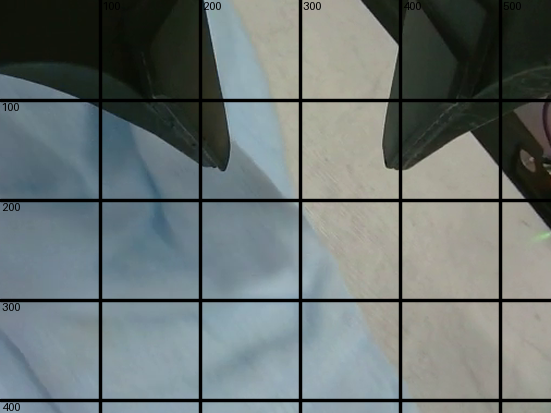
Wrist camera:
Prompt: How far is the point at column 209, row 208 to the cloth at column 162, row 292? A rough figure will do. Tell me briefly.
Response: Just about 53 millimeters.

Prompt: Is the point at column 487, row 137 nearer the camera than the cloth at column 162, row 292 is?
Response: No.

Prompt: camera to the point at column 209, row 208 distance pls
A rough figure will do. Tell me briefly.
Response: It's 231 millimeters away.

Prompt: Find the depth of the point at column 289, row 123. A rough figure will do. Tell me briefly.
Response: It's 293 millimeters away.

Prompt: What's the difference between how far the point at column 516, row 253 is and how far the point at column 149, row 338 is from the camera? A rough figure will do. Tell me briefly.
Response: Around 207 millimeters, I think.

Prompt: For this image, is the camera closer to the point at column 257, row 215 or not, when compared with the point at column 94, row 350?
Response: No.

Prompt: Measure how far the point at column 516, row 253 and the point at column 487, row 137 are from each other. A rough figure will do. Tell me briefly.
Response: Looks like 137 millimeters.

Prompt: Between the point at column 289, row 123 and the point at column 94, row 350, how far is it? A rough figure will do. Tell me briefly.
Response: Close to 183 millimeters.

